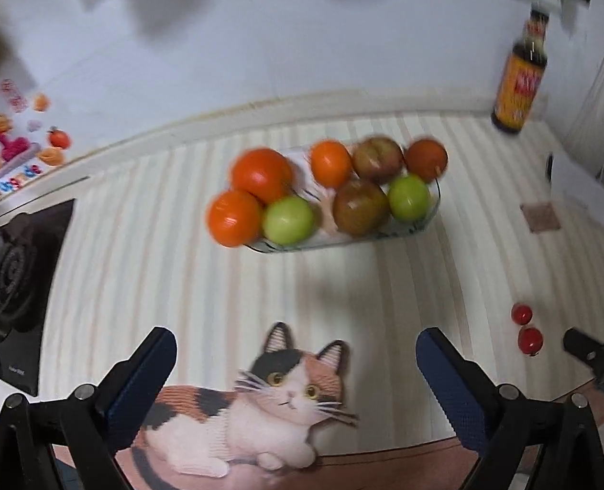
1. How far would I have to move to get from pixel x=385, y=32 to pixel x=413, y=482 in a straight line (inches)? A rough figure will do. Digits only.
22
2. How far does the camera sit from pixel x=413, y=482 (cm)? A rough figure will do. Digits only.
21
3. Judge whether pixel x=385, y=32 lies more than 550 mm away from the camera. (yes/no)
No.
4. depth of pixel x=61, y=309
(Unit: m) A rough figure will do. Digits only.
0.35
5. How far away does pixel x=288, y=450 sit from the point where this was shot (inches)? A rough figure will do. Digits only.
10
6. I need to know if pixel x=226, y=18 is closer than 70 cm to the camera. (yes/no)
Yes.
